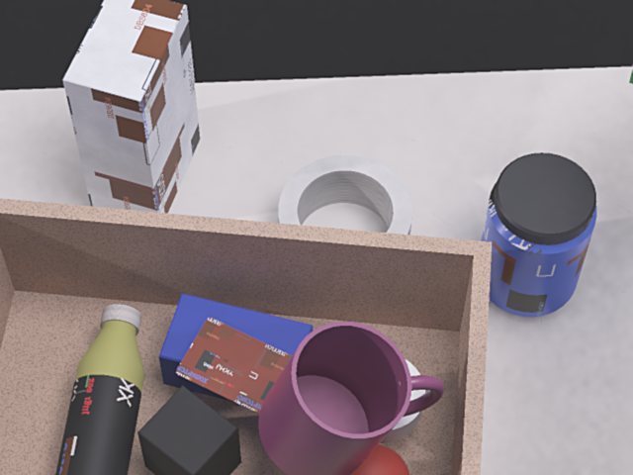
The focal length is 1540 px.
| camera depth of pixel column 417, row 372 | 1.139 metres |
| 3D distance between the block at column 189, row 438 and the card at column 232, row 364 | 0.070 metres |
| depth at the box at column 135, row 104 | 1.114 metres |
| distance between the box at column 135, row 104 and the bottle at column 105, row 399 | 0.215 metres |
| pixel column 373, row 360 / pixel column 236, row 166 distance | 0.298 metres |
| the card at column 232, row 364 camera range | 1.132 metres |
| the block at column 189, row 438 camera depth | 1.091 metres |
